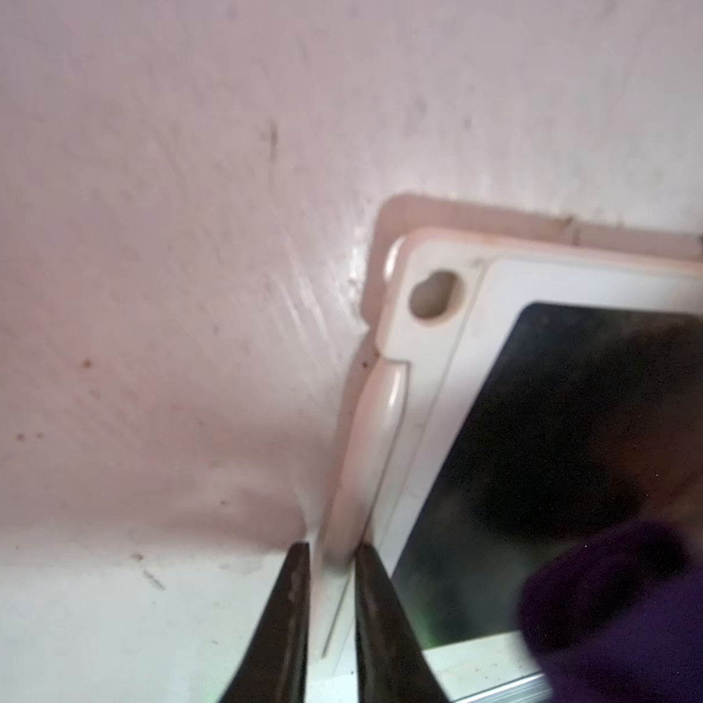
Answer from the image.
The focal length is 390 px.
offset to the tablet located at (436, 365), gripper frame (cm; count right and up and forward as positive) = [+1.9, +5.5, -0.3]
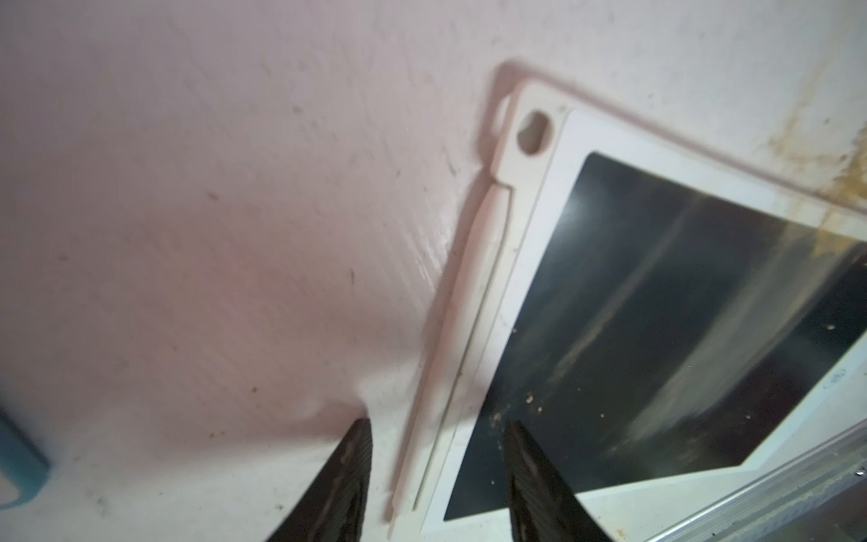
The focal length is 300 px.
offset to the stylus located at (469, 291), gripper frame (cm; positive means right and up and forward) = [+1.0, +4.3, +1.2]
